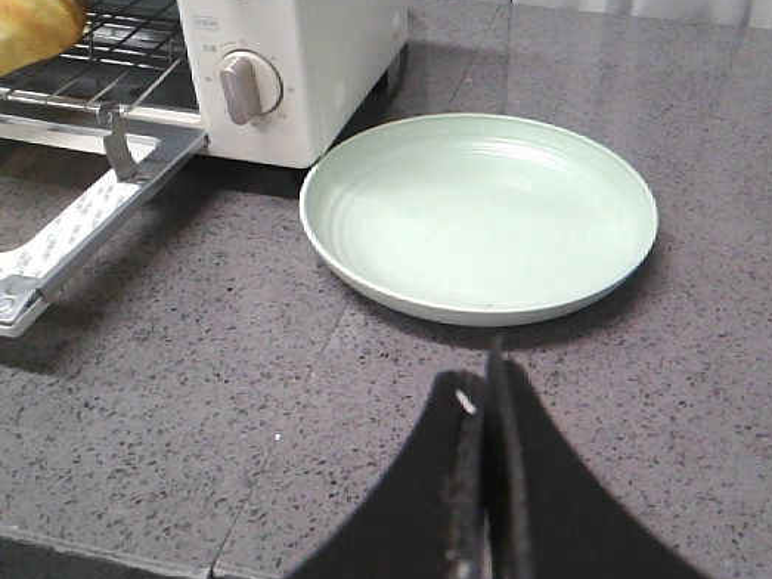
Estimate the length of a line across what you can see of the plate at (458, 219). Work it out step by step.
True size ≈ 18.9 cm
Edges: (301, 220), (656, 220)
Size in the image = 656 - 301 = 355 px
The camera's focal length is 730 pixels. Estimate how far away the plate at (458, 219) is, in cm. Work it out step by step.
Distance from the camera = focal length · true size / size in the image = 730 · 18.9 / 355 = 38.9 cm
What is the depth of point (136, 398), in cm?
31.4
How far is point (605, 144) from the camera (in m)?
0.517
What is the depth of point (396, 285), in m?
0.370
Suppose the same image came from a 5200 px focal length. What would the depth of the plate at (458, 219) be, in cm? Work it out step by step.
Distance from the camera = focal length · true size / size in the image = 5200 · 18.9 / 355 = 276.8 cm
